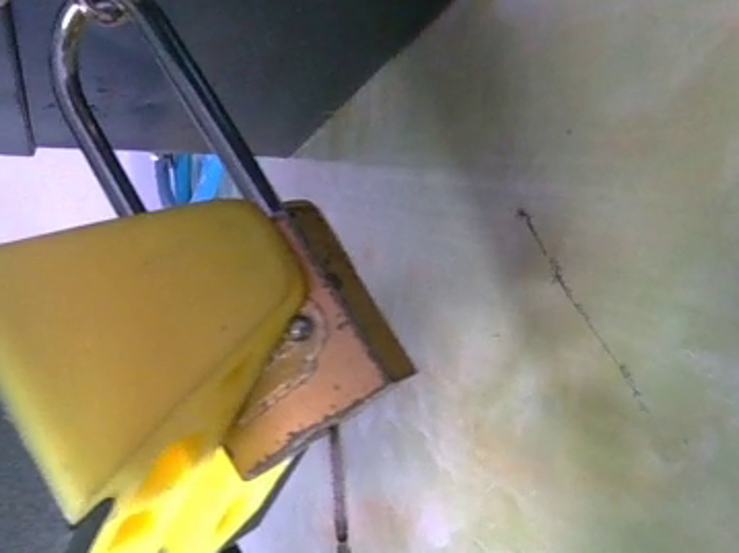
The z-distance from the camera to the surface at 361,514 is 182 mm.
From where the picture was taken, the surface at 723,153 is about 83 mm away.
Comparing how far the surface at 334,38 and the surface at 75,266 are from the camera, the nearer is the surface at 75,266.
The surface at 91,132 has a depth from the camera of 119 mm.
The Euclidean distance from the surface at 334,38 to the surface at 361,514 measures 104 mm.
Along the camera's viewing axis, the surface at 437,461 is 144 mm out.
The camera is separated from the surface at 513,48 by 121 mm.
